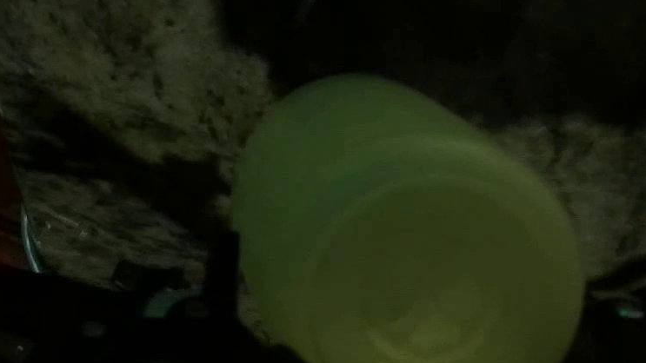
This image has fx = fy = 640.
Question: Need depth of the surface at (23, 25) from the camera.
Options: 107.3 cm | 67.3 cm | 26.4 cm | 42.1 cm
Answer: 26.4 cm

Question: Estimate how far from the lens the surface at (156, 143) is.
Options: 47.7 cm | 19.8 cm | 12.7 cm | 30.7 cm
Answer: 30.7 cm

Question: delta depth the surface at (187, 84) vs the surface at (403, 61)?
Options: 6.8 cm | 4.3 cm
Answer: 4.3 cm

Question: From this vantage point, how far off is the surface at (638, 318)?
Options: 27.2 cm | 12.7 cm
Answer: 12.7 cm

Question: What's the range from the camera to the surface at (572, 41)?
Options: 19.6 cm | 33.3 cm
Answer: 19.6 cm

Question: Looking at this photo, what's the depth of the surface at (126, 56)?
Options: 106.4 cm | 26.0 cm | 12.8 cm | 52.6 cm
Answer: 26.0 cm

